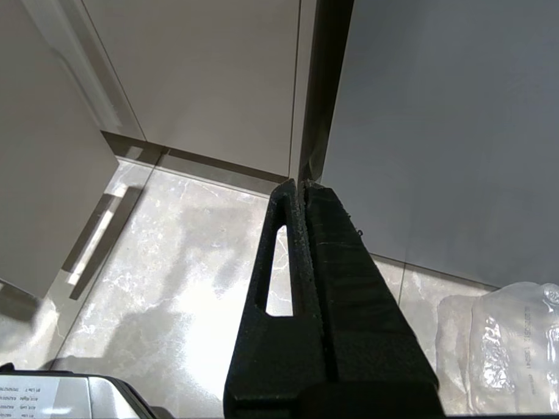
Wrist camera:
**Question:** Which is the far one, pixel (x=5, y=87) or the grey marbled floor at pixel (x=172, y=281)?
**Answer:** grey marbled floor at pixel (x=172, y=281)

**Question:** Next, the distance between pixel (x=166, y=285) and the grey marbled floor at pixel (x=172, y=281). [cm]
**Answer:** 1.5

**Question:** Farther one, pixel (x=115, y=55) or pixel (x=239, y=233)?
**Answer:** pixel (x=239, y=233)

